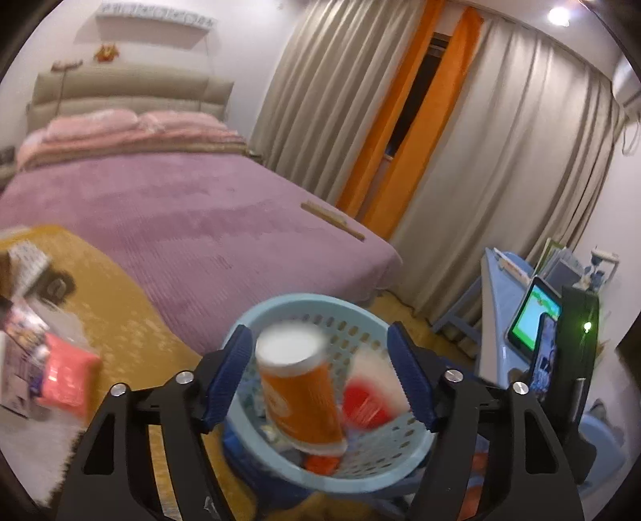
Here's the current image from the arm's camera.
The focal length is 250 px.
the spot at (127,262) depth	0.44 m
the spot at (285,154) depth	2.08 m
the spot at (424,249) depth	1.60 m
